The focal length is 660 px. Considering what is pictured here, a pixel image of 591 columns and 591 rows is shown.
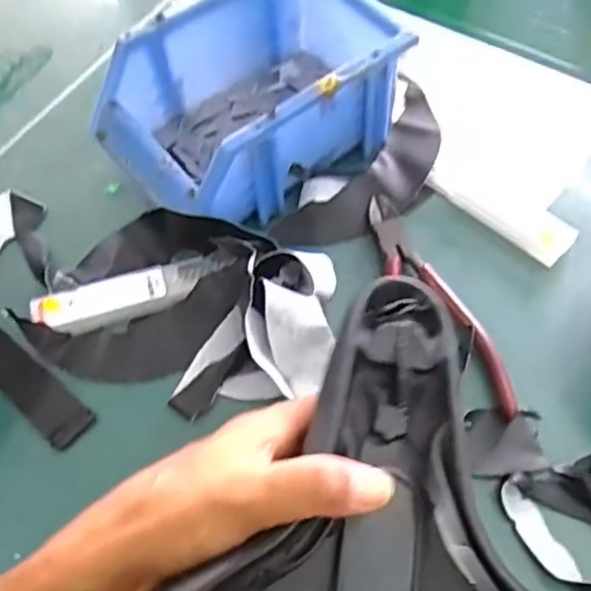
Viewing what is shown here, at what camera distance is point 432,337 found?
281mm

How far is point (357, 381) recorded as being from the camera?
10.59 inches

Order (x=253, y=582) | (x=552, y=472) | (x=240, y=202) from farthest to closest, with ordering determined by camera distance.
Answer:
(x=240, y=202), (x=552, y=472), (x=253, y=582)

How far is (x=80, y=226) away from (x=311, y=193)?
15.2 centimetres

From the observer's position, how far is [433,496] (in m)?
0.25

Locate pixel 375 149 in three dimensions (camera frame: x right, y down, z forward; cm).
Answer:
(5.4, -9.7, 44.7)

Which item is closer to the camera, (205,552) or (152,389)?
(205,552)

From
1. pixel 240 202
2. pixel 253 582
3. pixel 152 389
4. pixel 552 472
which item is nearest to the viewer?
pixel 253 582

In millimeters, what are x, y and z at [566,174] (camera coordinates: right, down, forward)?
(181, -81, 442)

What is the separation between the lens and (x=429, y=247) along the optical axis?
408mm

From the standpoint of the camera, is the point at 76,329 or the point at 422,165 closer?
the point at 76,329

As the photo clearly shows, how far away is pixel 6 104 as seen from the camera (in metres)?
0.51

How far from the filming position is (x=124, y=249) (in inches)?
16.51

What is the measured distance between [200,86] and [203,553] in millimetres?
340

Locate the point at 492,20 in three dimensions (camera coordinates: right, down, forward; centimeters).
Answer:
(19.5, -27.1, 66.6)

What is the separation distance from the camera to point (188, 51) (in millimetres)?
446

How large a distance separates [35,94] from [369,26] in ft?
0.83

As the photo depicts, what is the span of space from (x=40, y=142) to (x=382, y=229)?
257 mm

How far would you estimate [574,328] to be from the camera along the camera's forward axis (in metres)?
0.39

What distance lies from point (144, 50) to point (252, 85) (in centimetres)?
8.5

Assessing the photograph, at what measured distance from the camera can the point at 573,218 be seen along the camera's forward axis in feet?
1.37

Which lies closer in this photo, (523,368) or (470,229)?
(523,368)

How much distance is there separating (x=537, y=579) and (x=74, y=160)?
15.50 inches
